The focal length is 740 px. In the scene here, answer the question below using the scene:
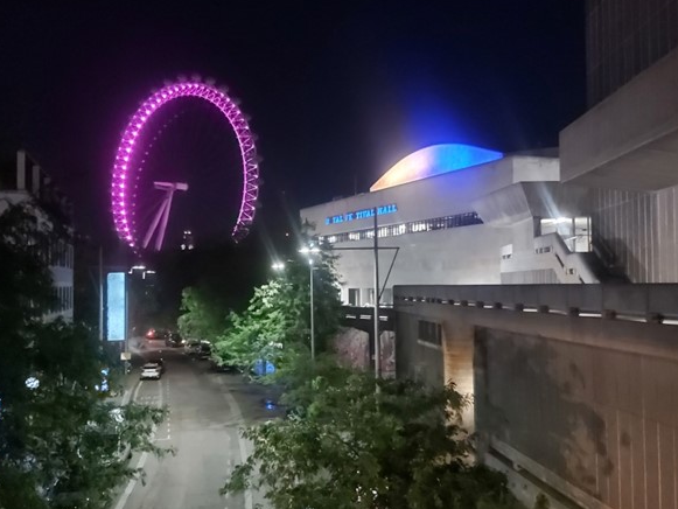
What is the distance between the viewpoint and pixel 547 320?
14.9m

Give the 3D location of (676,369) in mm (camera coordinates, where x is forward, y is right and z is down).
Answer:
(10214, 4636, 1580)

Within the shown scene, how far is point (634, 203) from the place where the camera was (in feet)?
88.0

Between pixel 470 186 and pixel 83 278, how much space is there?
29402 mm

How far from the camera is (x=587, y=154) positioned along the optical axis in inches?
866

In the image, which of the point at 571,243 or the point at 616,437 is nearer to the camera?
the point at 616,437

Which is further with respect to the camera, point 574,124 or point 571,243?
point 571,243

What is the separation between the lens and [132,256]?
5706 centimetres

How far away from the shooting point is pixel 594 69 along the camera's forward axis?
1159 inches

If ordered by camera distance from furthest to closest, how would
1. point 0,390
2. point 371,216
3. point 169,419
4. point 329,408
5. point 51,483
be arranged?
point 371,216, point 169,419, point 329,408, point 51,483, point 0,390

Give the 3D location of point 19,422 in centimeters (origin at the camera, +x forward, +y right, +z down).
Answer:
(817, -353, 185)

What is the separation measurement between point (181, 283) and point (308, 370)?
190ft

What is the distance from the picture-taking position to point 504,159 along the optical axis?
50.0 meters

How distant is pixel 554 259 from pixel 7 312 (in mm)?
29253

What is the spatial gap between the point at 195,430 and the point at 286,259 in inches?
489

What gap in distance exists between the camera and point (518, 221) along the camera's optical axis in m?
41.4

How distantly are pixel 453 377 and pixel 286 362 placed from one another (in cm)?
1141

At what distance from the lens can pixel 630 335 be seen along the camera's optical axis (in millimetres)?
11346

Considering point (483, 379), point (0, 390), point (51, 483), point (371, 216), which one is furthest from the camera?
point (371, 216)

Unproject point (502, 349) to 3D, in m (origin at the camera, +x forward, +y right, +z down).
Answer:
(18.63, 4.10, 2.39)

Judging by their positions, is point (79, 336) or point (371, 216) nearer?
point (79, 336)

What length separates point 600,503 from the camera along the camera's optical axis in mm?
12478

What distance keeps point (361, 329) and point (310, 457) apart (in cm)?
3102
